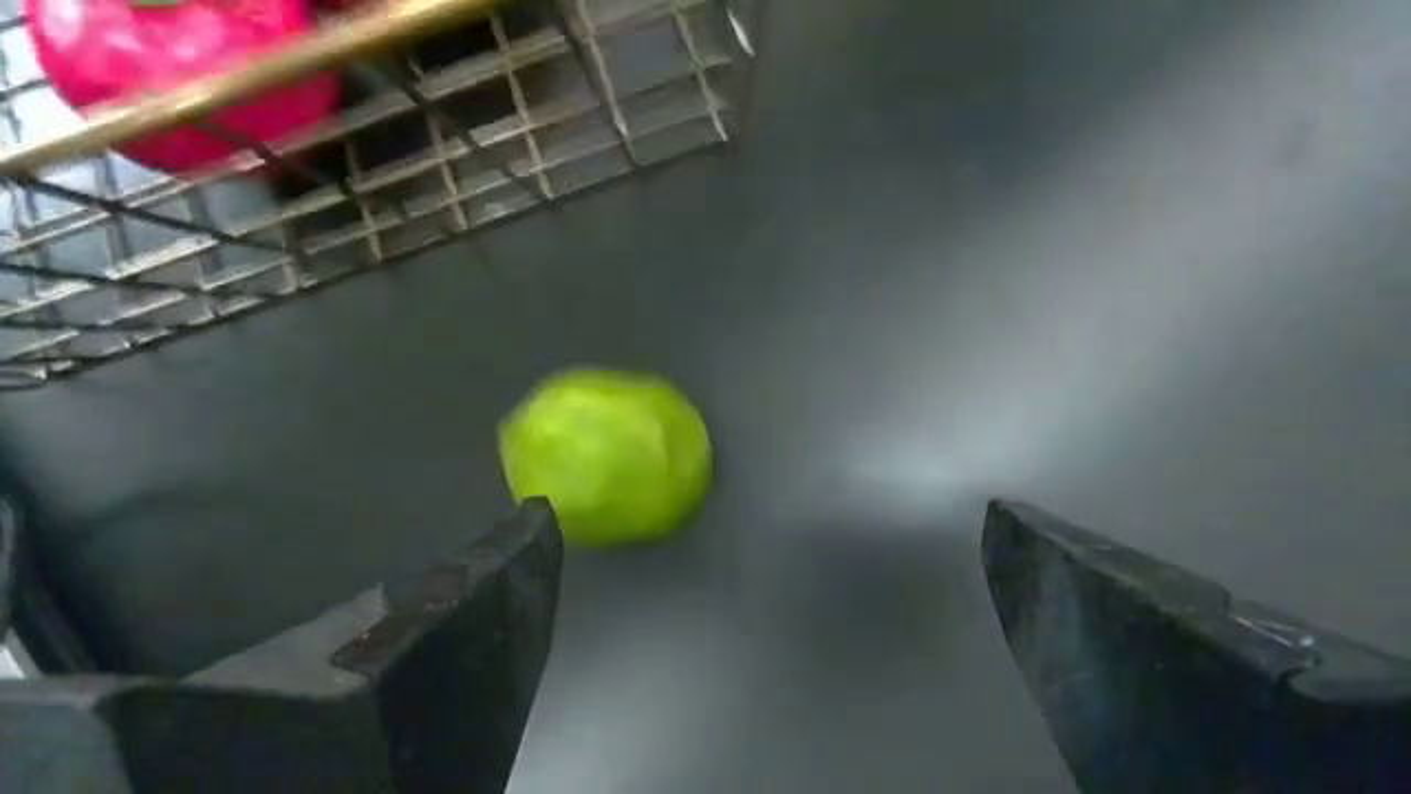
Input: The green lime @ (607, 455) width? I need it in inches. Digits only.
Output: 2.2
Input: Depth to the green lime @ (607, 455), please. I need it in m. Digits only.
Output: 0.172
